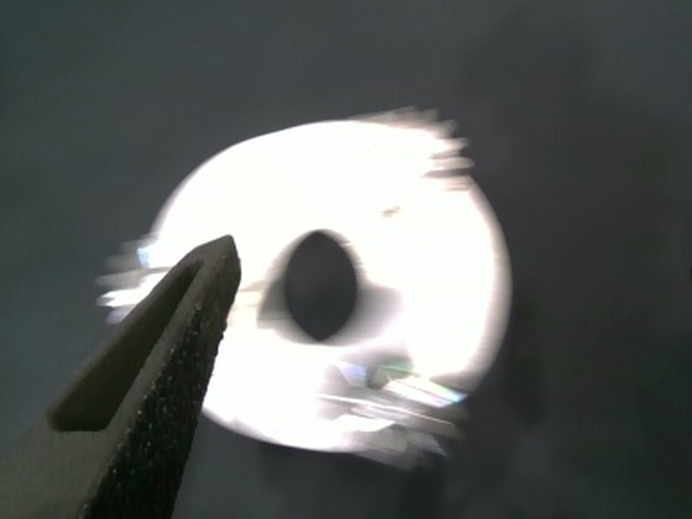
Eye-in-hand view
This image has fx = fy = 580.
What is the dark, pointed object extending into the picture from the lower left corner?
It is a finger of the gripper.
How far off is the spot at column 630, row 518 from whoever took this picture, in centimetres? Just the number.
24.9
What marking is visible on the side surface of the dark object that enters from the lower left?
Small light speckles
Please compute the straight-line distance between the point located at column 422, row 297 and the spot at column 630, row 518. I need it in centimetres. Just the number.
14.1
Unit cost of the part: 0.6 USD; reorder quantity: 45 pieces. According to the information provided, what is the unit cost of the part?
0.6 USD
the depth at the spot at column 651, row 471, in centimetres? Just the number.
25.0
Camera-to-point located at column 422, row 297 range, in centimetres? Just the number.
24.9
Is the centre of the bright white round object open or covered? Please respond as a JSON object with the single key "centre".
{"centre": "open"}
